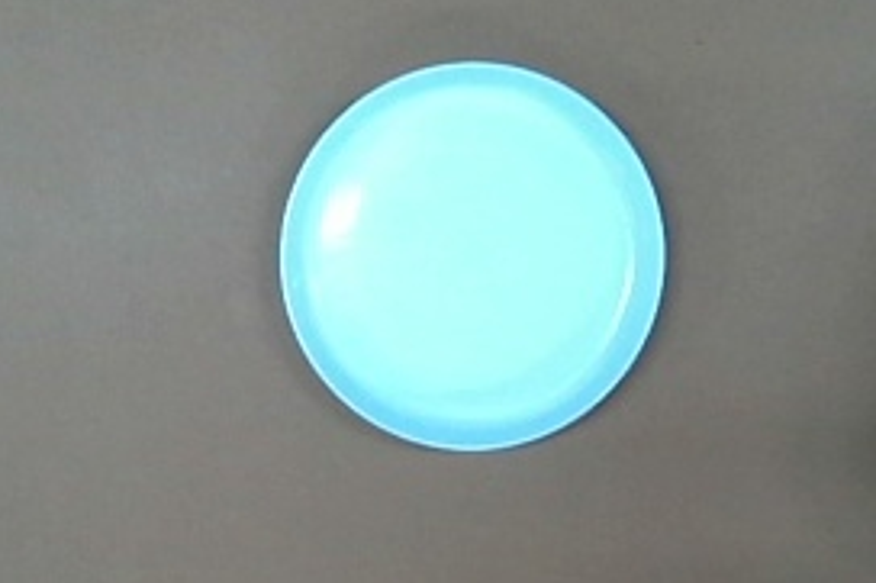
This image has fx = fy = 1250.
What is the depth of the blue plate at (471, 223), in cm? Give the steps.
Actual size ≈ 18.7 cm
Opposite edges: (281, 257), (665, 257)
Apparent size = 665 - 281 = 384 px
Depth = focal length * actual size / apparent size = 1250 * 18.7 / 384 = 60.9 cm
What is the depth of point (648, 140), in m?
0.611
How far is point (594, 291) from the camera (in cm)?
61.6
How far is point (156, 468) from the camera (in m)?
0.642
